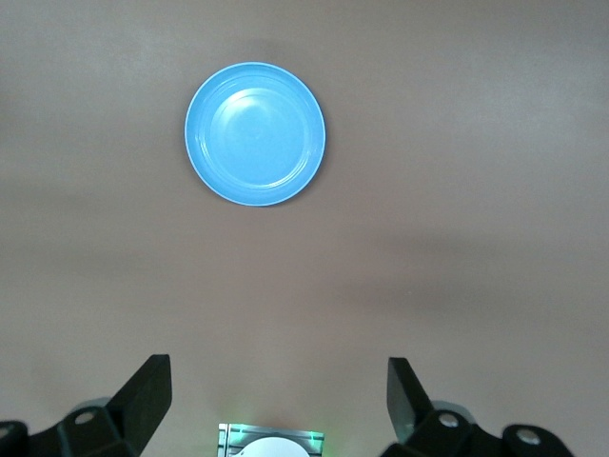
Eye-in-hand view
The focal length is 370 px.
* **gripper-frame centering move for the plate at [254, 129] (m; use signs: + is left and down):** +0.062, -0.162
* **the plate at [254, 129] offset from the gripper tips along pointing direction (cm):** 39.5
